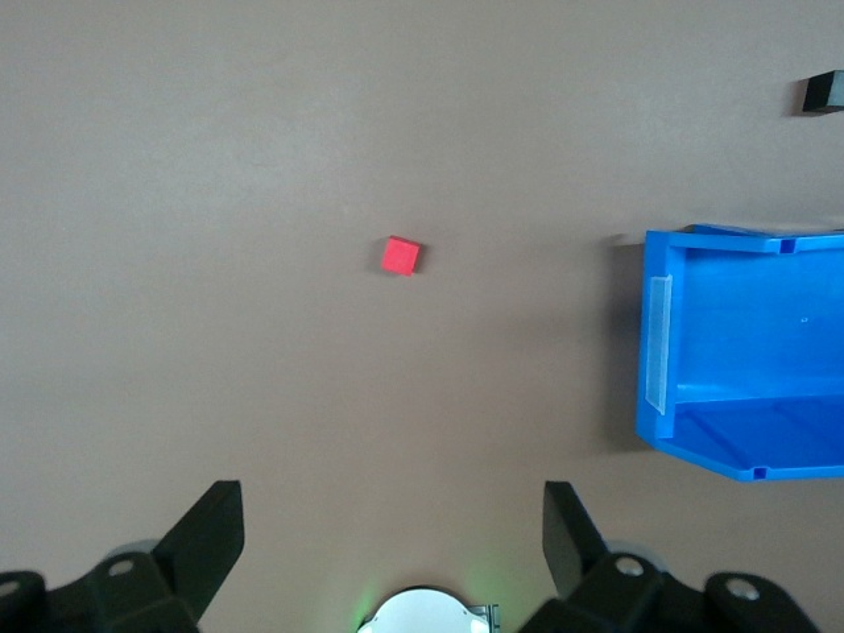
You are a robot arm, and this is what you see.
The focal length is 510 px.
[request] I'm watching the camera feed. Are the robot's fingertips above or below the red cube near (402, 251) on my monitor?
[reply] below
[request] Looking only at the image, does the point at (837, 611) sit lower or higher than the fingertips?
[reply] lower
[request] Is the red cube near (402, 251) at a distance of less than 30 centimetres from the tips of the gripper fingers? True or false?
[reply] false
